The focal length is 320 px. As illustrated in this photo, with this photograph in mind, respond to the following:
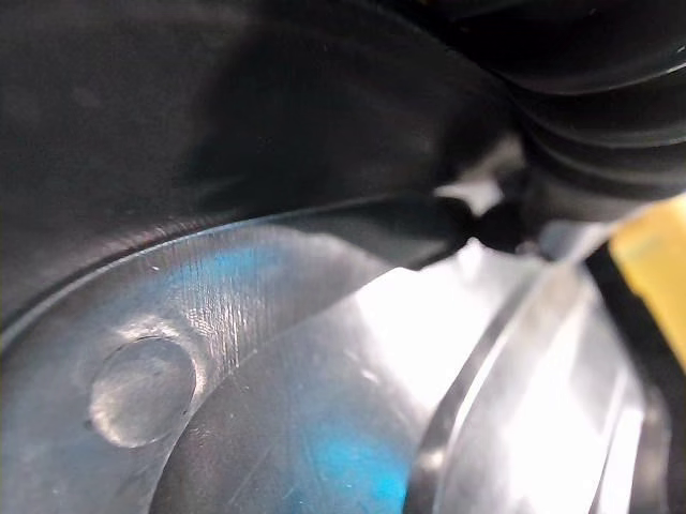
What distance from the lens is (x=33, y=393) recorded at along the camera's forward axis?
6.8 centimetres

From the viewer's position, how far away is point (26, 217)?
60 millimetres

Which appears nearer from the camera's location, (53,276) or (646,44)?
(646,44)

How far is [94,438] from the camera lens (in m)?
0.072

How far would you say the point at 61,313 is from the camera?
72 mm

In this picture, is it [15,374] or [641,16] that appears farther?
[15,374]

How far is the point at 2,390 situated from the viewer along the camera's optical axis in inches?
2.54

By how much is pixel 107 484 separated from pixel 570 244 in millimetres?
127

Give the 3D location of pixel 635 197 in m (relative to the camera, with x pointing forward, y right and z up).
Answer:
(0.065, 0.056, 0.014)

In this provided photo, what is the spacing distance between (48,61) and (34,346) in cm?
5.7

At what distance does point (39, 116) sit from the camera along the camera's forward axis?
0.053 meters

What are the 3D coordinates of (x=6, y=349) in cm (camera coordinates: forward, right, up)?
(6.6, -7.1, -1.7)

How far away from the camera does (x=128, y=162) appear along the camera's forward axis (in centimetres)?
6.6

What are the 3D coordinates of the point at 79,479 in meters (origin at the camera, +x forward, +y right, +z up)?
(0.068, -0.057, -0.045)

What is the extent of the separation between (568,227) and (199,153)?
0.091m

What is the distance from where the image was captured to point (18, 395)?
0.066 metres

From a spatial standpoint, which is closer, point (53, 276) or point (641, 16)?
point (641, 16)

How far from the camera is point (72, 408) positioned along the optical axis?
0.071 metres

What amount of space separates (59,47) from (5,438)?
0.073 meters

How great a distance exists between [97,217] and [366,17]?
0.066 m
